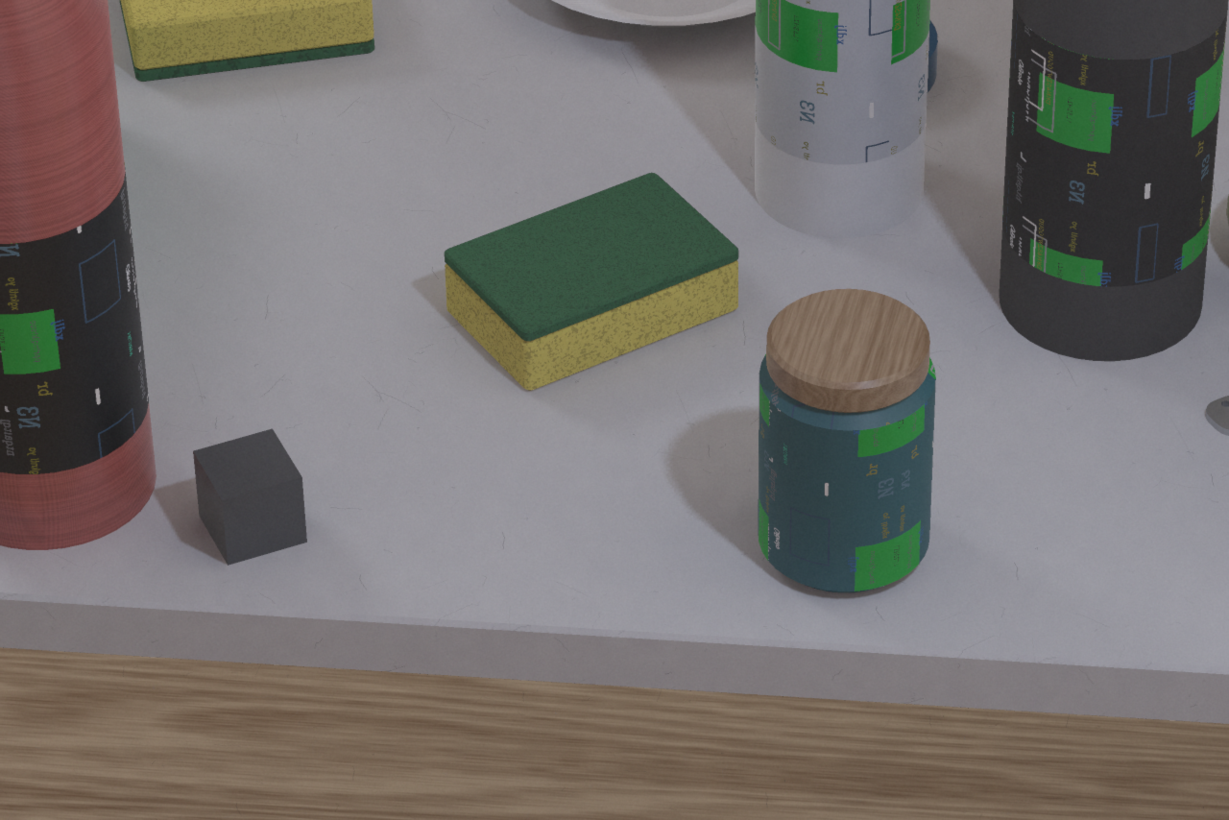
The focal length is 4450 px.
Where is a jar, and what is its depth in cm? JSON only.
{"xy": [846, 441], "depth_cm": 172.8}
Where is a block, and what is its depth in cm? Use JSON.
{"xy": [250, 496], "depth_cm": 178.7}
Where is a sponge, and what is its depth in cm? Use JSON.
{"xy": [591, 280], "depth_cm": 189.4}
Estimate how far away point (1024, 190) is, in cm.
186.9
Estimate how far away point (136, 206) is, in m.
1.997
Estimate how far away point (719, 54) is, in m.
2.086
